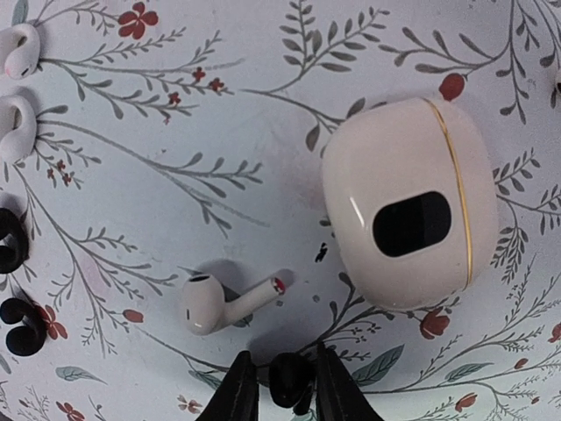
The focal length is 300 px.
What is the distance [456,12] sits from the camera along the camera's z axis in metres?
0.072

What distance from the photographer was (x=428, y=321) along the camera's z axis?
0.090 m

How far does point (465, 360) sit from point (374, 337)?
0.045 metres

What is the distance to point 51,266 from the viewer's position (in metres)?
0.090

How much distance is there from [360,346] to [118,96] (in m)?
0.113

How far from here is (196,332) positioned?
3.09 inches

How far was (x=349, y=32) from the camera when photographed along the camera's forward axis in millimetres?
75

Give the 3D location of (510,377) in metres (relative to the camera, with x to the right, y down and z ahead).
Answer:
(0.108, 0.080, 0.096)

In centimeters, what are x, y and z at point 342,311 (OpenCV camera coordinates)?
(1.9, 3.3, 9.0)

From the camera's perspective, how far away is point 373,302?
7.1 centimetres

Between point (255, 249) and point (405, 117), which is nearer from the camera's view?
point (405, 117)

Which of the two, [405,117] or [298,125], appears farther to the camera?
[298,125]

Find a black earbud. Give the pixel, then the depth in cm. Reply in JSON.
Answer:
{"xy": [292, 386], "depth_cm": 8.7}

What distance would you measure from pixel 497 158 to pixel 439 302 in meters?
0.052

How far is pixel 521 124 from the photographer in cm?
7.8

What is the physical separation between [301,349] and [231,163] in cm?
6.4

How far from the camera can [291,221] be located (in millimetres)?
85
